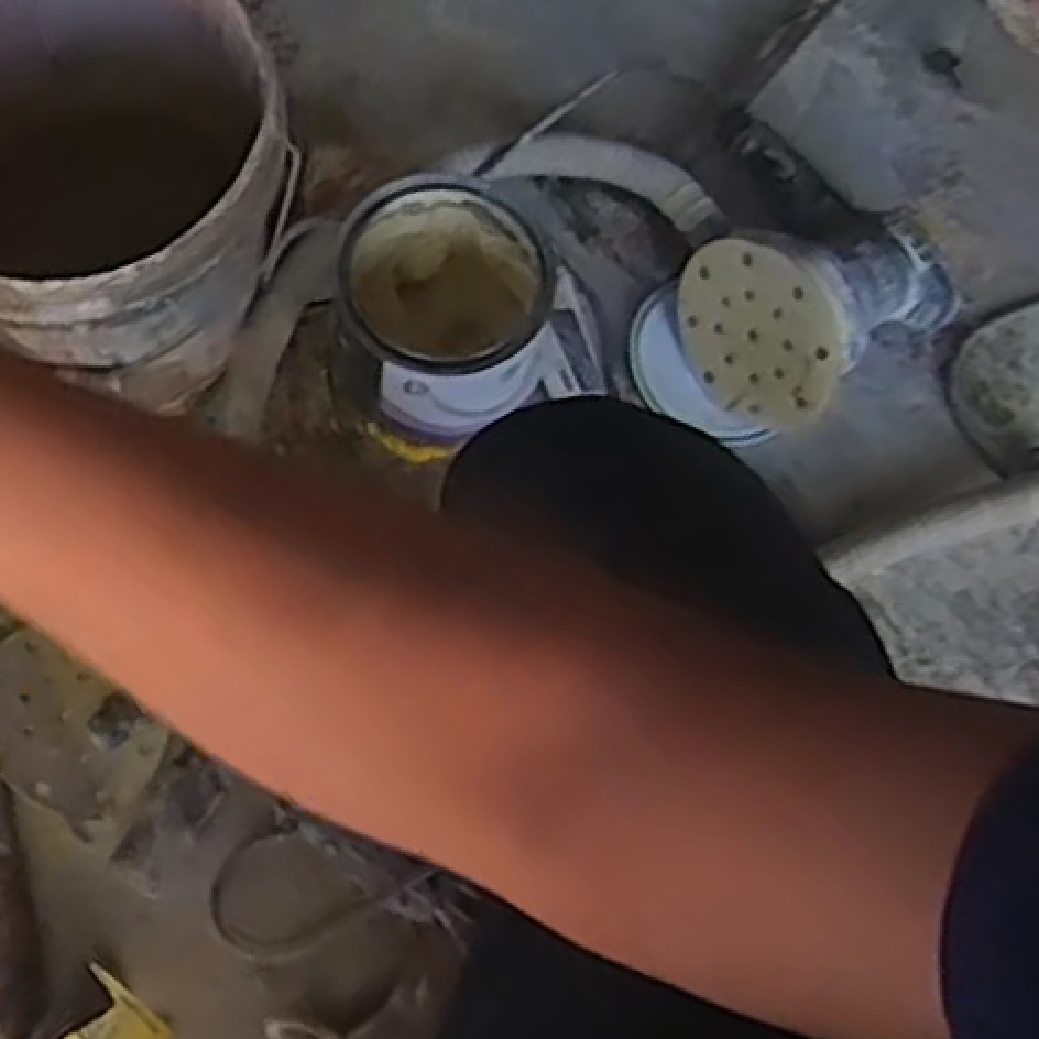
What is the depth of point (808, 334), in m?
0.914
